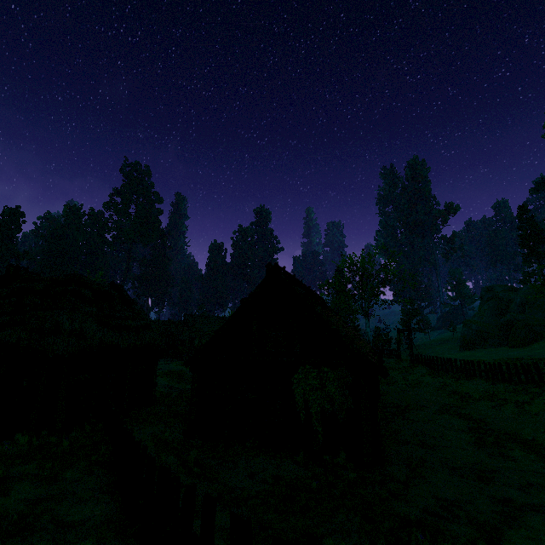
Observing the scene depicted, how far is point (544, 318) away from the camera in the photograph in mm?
41406

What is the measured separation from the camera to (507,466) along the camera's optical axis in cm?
1006

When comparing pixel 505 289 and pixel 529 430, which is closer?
pixel 529 430

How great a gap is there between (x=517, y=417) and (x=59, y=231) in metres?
95.4

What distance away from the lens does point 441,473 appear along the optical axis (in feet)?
31.2

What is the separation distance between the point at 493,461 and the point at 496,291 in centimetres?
6098

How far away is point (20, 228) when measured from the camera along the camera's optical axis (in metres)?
68.2

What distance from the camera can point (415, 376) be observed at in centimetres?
2502

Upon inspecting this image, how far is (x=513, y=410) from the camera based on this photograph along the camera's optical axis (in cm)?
1498

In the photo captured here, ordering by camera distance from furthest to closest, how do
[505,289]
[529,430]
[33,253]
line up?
[33,253], [505,289], [529,430]

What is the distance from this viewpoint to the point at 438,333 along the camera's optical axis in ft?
254

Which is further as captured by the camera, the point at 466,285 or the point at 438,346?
the point at 466,285

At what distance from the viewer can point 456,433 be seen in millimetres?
13570

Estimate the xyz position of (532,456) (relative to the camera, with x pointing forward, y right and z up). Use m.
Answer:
(10.96, 10.46, -7.42)

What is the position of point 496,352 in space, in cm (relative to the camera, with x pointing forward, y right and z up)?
(3788, 3119, -1118)

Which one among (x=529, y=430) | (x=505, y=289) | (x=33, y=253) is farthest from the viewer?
(x=33, y=253)

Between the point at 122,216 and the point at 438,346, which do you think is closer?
the point at 438,346

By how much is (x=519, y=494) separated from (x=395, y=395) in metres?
14.0

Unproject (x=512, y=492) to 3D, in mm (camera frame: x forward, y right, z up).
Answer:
(8336, 7333, -6734)

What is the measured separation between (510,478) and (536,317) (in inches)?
1846

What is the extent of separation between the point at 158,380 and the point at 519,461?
23788 mm

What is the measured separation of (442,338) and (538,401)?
5518 centimetres

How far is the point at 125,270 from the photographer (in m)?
79.1
